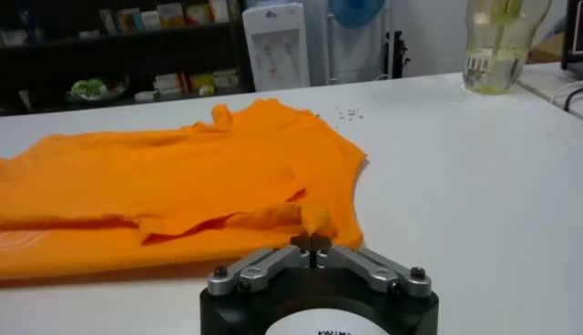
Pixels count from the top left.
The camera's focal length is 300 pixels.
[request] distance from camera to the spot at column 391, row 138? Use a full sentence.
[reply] The distance from the camera to the spot at column 391, row 138 is 395 mm.
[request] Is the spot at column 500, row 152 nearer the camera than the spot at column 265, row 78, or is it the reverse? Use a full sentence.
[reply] Of the spot at column 500, row 152 and the spot at column 265, row 78, the one in front from the camera's view is the spot at column 500, row 152.
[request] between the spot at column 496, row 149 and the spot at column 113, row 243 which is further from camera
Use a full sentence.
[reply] Depth comparison of the spot at column 496, row 149 and the spot at column 113, row 243: the farther is the spot at column 496, row 149.
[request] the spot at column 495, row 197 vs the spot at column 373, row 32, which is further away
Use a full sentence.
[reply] Of the spot at column 495, row 197 and the spot at column 373, row 32, the one sitting further away is the spot at column 373, row 32.
